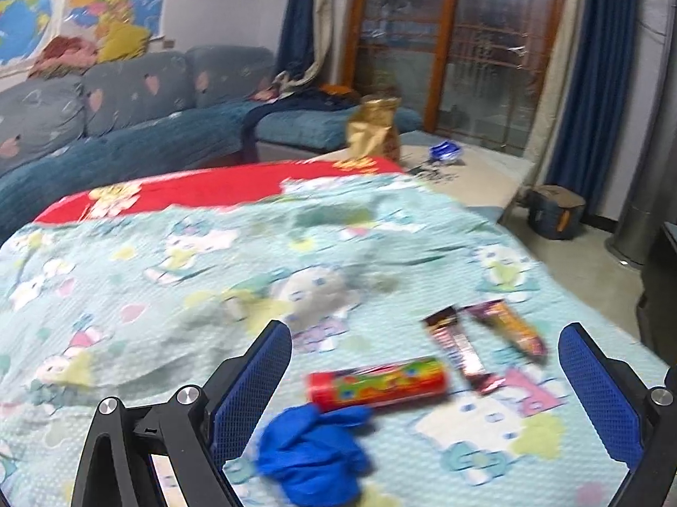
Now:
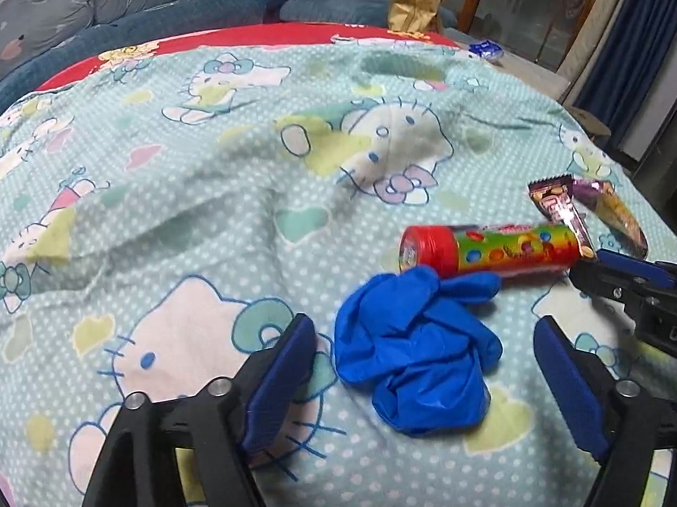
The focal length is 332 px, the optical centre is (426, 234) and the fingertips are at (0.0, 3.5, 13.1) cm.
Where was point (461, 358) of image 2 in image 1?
[328, 464]
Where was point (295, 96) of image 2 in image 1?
[239, 262]
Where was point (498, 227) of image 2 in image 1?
[373, 370]
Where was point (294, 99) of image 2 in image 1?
[239, 265]
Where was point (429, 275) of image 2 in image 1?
[312, 410]
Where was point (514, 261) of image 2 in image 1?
[385, 394]
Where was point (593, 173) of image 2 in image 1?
[508, 284]
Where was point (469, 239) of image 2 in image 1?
[346, 383]
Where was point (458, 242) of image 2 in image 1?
[336, 386]
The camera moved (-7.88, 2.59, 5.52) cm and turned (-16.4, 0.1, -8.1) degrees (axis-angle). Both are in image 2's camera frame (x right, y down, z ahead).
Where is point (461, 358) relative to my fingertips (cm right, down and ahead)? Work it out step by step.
In image 1: (328, 464)
Lens distortion: too large to triangulate
Depth by eye ≈ 11.1 cm
Right of the camera ≈ 1.2 cm
Down from the camera ≈ 4.4 cm
From the fingertips = (right, down, depth) - fingertips = (1.2, 4.4, 11.1) - (0.0, 3.5, 13.1) = (1.2, 0.9, -2.0) cm
If I closed now, would that point be between the fingertips? yes
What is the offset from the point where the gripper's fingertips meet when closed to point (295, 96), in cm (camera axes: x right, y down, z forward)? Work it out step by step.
In image 1: (239, 262)
Lens distortion: too large to triangulate
Depth by eye ≈ 22.5 cm
Right of the camera ≈ -10.1 cm
Down from the camera ≈ -10.7 cm
From the fingertips = (right, down, depth) - fingertips = (-10.1, -10.7, 22.5) - (0.0, 3.5, 13.1) = (-10.1, -14.2, 9.4) cm
If I closed now, would that point be between the fingertips? no
